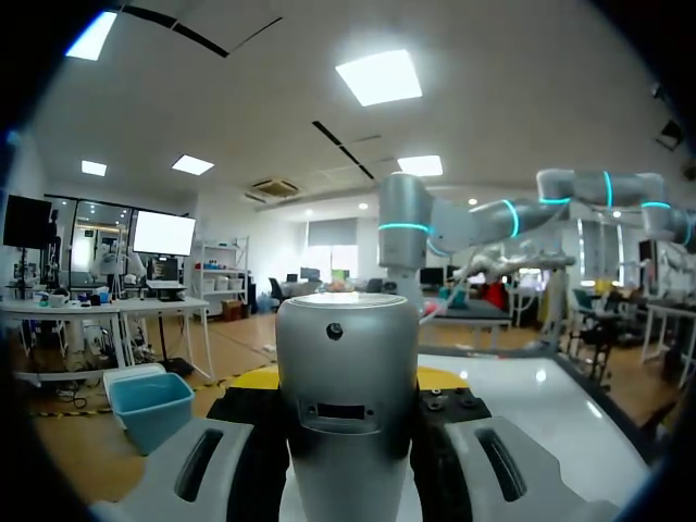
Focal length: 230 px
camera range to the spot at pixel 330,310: 0.07m.
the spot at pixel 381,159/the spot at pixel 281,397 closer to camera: The spot at pixel 281,397.
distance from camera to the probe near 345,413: 0.07m.
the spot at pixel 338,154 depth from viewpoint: 2.90m.
